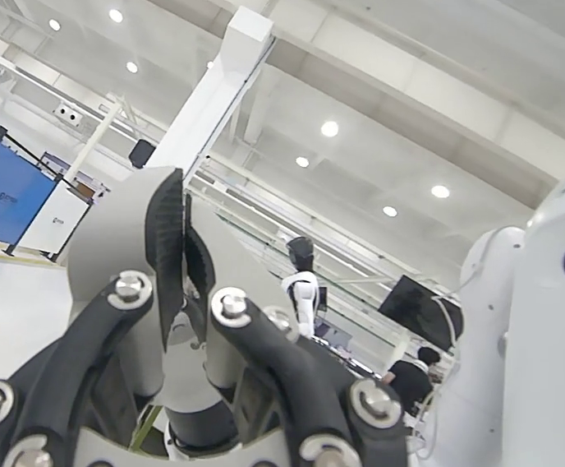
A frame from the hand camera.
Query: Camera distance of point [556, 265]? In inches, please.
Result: Depth: 12.1 inches.
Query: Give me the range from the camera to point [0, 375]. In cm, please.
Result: I'd estimate 181.2 centimetres.
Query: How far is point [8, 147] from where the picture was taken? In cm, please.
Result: The depth is 308.9 centimetres.
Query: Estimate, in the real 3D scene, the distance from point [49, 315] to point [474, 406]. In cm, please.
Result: Looks like 346.4 centimetres.
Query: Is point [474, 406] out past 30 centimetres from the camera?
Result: yes
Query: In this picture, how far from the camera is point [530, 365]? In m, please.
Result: Roughly 0.307 metres.
